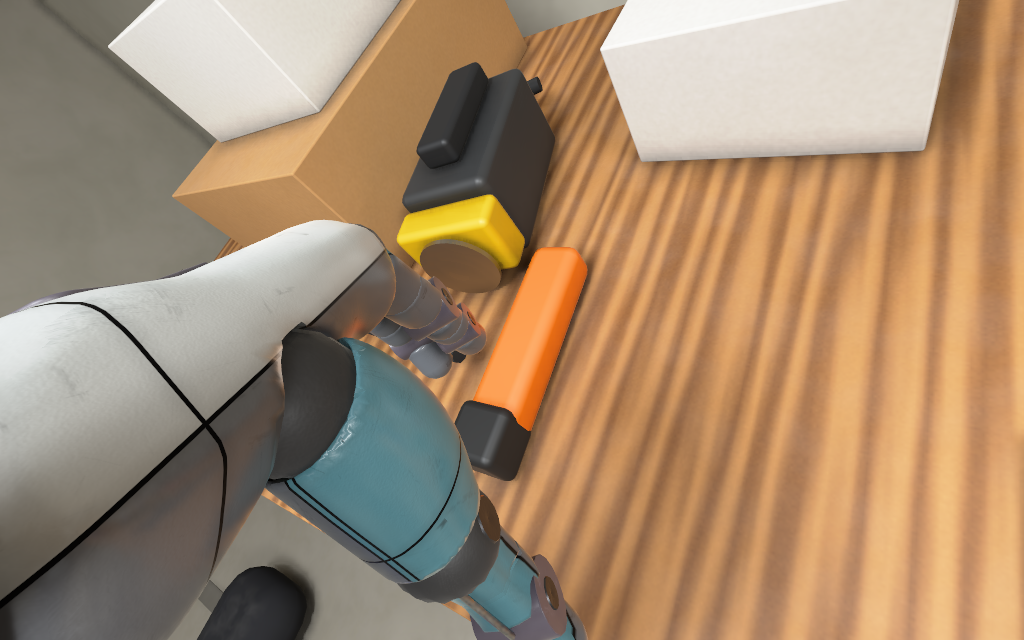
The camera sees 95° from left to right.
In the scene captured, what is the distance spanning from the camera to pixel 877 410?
35.0cm

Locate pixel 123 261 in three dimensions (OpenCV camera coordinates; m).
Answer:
(-1.853, -0.279, 2.245)

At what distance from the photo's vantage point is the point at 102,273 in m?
2.186

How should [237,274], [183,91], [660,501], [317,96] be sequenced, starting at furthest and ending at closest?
[183,91]
[317,96]
[660,501]
[237,274]

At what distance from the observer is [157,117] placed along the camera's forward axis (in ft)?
7.565

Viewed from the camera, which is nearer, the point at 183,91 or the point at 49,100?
the point at 183,91

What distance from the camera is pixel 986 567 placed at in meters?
0.284

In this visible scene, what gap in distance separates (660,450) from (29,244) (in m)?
2.713

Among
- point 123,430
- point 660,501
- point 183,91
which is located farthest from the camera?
point 183,91

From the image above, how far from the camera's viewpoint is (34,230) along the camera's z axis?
78.56 inches

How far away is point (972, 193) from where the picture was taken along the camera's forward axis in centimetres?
39.6

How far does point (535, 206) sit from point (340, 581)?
57.48 inches

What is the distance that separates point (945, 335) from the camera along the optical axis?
0.354 metres

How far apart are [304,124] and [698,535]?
0.669 meters

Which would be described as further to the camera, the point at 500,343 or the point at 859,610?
the point at 500,343

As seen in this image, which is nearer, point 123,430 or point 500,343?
point 123,430

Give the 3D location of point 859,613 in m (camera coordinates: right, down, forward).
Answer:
(0.221, 0.187, 0.300)

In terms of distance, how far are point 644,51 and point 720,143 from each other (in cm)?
13.5

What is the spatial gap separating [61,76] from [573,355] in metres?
2.736

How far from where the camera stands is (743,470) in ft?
1.222

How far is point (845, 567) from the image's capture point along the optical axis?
31.4 cm

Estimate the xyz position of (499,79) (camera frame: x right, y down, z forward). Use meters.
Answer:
(-0.017, -0.322, 0.631)

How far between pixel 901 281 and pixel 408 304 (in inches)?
16.42
